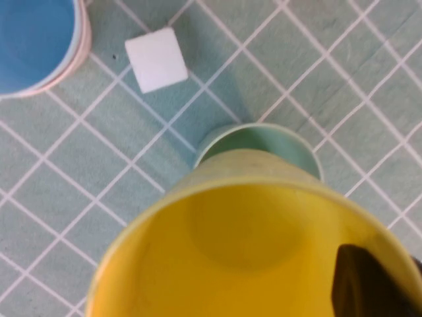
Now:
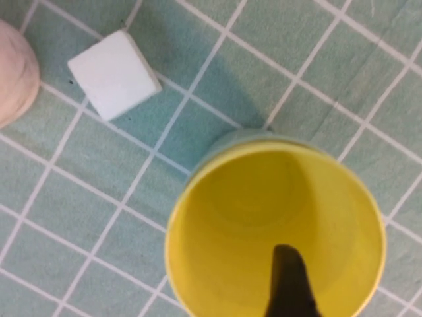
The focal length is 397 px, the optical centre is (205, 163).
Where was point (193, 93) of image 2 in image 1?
[208, 87]
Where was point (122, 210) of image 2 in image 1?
[131, 167]
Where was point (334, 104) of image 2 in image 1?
[309, 117]
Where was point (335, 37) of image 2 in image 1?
[320, 69]
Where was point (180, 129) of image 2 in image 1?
[191, 113]
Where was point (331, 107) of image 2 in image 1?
[307, 120]
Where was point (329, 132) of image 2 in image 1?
[301, 137]
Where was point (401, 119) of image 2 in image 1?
[352, 139]
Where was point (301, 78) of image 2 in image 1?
[289, 94]
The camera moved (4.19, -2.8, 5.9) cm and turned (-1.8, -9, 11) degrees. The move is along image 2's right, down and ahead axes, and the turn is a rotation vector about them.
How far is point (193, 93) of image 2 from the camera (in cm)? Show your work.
Same point in image 1: (208, 87)
Lens distortion: small
Without the rotation = (208, 87) rotated by (1.8, 9, -11) degrees = (255, 68)
Parallax in x = 255 - 193 = 62 px
Pixels from centre = 255 - 205 = 50 px
Depth = (focal length * move right - pixels from centre * move ahead) / parallax = (397 * 4.19 - 50 * 5.9) / 62 = (1663.43 - 295) / 62 = 1368.43 / 62 = 22.1 cm
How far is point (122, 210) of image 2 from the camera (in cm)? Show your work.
Same point in image 1: (131, 167)
Lens distortion: small
Without the rotation = (131, 167) rotated by (1.8, 9, -11) degrees = (195, 163)
Parallax in x = 195 - 122 = 73 px
Pixels from centre = 195 - 205 = -10 px
Depth = (focal length * move right - pixels from centre * move ahead) / parallax = (397 * 4.19 - (-10) * 5.9) / 73 = (1663.43 - (-59)) / 73 = 1722.43 / 73 = 23.6 cm
